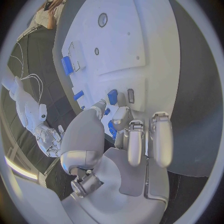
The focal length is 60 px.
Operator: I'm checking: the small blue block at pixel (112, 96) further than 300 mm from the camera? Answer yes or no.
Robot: no
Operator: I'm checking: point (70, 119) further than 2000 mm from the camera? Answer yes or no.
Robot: no
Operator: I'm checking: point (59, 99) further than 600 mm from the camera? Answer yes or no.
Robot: yes
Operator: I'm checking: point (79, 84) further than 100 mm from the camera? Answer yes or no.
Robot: yes
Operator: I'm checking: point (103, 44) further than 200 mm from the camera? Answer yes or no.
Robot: no
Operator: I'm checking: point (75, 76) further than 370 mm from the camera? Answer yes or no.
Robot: no
